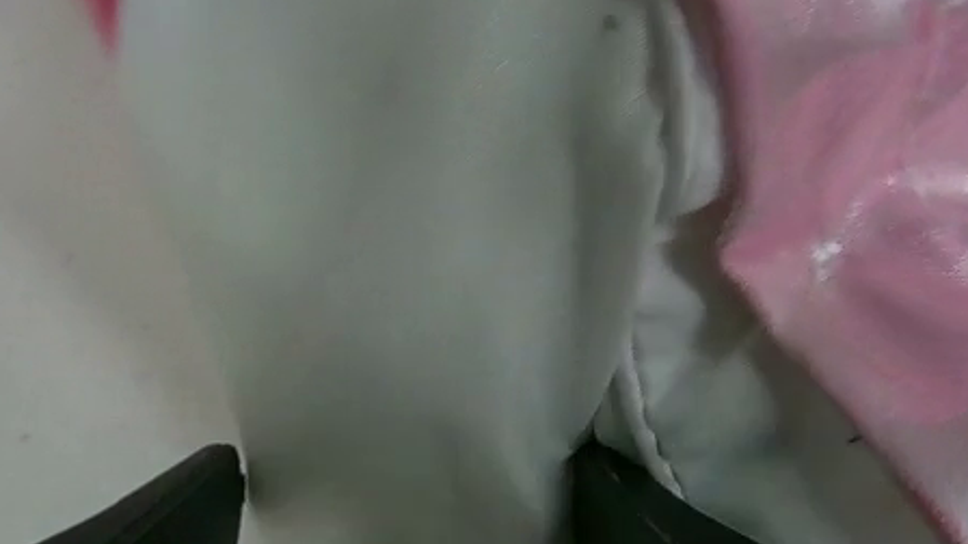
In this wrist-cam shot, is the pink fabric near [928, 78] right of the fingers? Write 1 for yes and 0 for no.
1
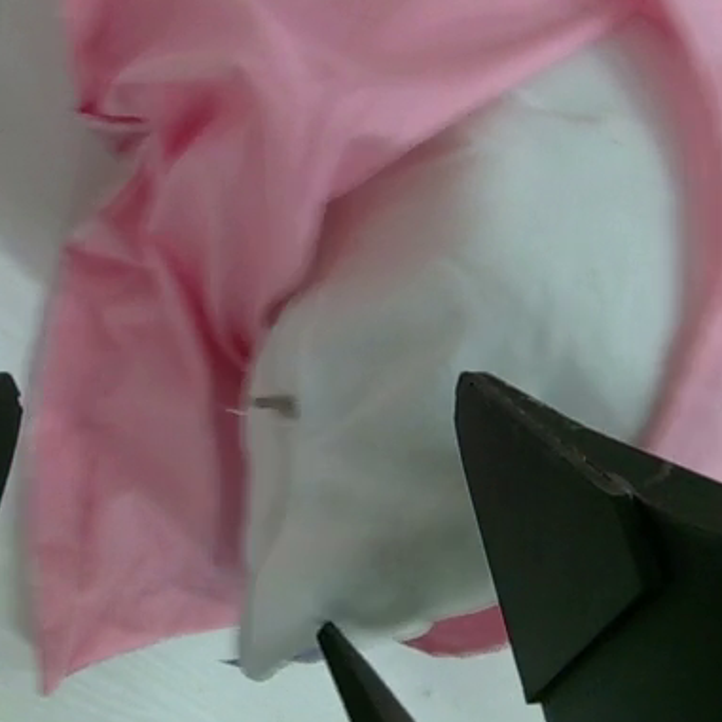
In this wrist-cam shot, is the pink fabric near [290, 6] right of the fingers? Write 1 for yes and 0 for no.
1
